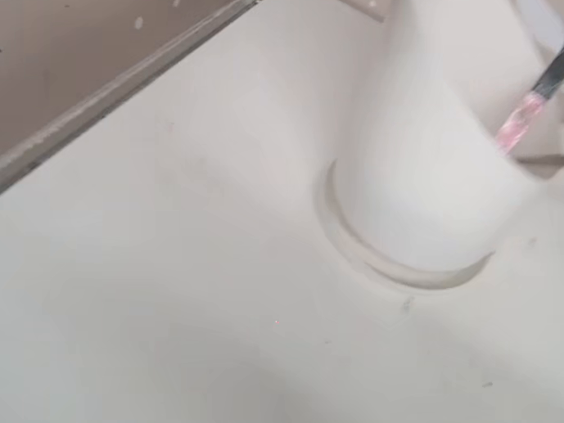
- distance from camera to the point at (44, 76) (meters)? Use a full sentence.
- The distance between the lens and the point at (44, 76) is 0.409 meters.
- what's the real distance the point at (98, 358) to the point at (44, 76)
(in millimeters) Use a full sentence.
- Measured in 3D, the distance from the point at (98, 358) to the point at (44, 76) is 220 millimeters.
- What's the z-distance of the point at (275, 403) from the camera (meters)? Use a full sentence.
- The point at (275, 403) has a depth from the camera of 0.295 meters.
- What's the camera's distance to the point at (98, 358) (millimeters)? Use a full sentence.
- The point at (98, 358) is at a depth of 291 millimeters.
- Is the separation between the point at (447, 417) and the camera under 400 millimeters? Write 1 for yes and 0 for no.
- 1
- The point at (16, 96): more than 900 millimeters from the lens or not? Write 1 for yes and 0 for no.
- 0
